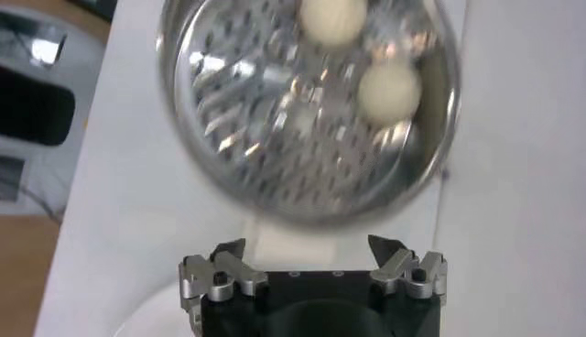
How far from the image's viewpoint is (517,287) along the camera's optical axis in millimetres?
587

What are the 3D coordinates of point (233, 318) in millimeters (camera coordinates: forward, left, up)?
(132, 27, -63)

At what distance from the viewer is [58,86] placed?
818 mm

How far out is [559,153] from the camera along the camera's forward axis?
2.038ft

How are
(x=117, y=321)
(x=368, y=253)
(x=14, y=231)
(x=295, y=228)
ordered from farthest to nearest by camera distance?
(x=14, y=231) → (x=368, y=253) → (x=117, y=321) → (x=295, y=228)

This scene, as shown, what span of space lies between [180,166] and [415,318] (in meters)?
0.392

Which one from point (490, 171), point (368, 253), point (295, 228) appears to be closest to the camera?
point (295, 228)

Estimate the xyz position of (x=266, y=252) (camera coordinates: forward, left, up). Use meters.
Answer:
(0.277, 0.026, -0.072)

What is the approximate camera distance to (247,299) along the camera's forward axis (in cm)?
14.4

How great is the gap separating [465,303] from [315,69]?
514mm

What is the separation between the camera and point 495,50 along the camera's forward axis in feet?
1.952

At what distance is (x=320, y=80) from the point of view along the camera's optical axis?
1.150ft

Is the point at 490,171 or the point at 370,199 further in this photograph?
the point at 490,171

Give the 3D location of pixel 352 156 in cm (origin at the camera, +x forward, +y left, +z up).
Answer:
(36.1, -6.8, 2.1)

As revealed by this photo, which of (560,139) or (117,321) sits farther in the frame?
(560,139)

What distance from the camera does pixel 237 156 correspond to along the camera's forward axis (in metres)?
0.320

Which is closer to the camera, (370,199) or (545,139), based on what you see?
(370,199)

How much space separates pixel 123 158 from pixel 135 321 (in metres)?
0.223

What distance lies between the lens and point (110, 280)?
16.34 inches

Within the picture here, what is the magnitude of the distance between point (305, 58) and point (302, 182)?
14.3 centimetres

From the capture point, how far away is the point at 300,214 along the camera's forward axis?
31.5cm

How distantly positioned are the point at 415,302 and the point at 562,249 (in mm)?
690

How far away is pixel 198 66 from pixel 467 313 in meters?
0.616
